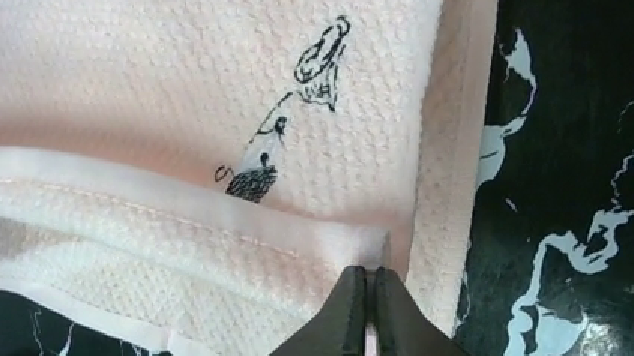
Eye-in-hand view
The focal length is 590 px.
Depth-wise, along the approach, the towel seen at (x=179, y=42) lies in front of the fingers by 9.3 centimeters.
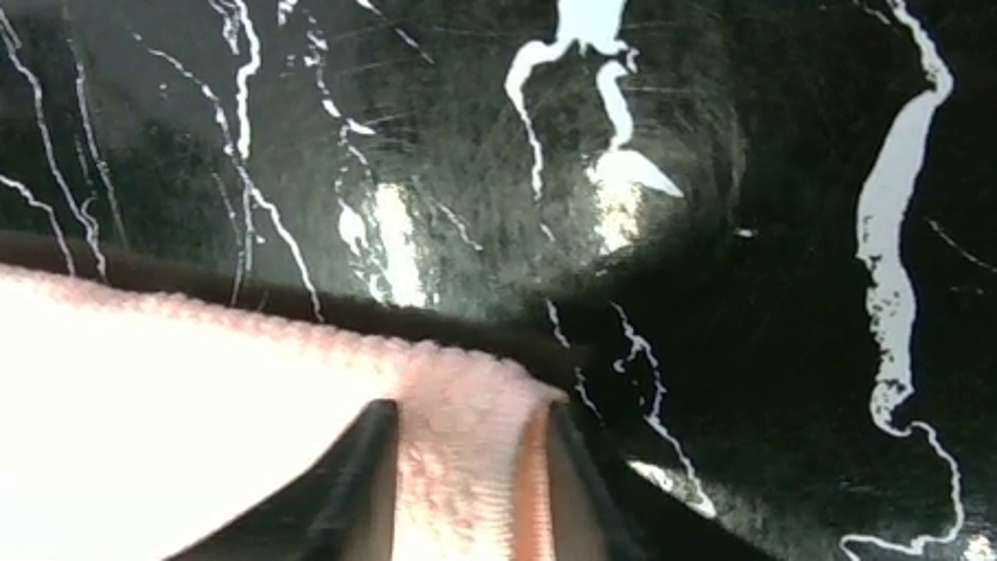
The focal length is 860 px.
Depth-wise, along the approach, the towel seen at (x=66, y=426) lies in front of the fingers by 3.2 centimeters.
